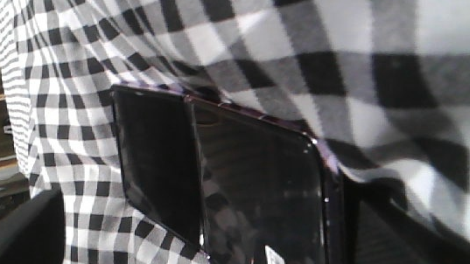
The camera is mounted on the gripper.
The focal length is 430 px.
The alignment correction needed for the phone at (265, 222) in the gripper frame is 0.02 metres right and 0.01 metres down.
